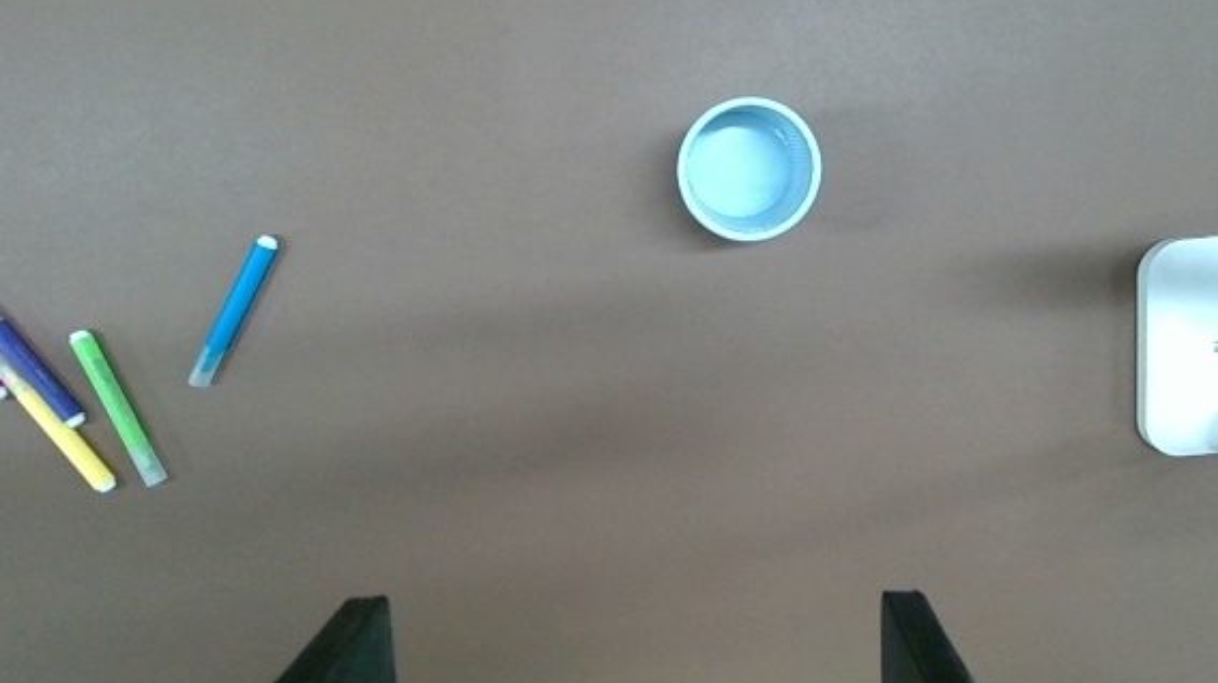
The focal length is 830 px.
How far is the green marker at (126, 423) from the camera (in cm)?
64.4
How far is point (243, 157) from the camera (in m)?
0.62
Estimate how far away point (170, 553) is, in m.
0.68
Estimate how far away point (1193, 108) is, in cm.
60.7
